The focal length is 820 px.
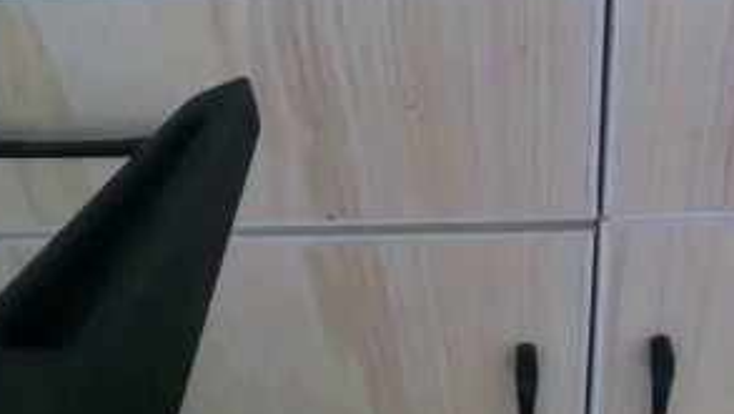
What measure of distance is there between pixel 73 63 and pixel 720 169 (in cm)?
27.7

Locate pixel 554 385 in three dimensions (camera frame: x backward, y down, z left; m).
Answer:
(-0.477, 0.105, -0.111)

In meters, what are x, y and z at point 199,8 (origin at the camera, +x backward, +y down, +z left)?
(-0.322, -0.076, 0.062)

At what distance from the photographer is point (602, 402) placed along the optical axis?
486mm

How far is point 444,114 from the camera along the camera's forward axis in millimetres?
344

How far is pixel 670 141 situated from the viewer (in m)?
0.338

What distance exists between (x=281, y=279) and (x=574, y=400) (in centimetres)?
19.1

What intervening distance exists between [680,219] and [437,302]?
0.134 meters

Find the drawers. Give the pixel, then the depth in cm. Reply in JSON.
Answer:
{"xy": [399, 84], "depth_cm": 33.5}

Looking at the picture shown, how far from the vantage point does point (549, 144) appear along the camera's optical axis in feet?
1.140

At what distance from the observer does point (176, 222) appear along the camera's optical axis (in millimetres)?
97

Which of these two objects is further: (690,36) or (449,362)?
(449,362)

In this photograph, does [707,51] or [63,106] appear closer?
[707,51]

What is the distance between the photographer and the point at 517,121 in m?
0.341

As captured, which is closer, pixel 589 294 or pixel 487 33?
pixel 487 33

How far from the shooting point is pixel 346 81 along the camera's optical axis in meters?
0.338

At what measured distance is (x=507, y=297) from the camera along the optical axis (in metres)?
0.424

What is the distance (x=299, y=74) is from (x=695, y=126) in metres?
0.168
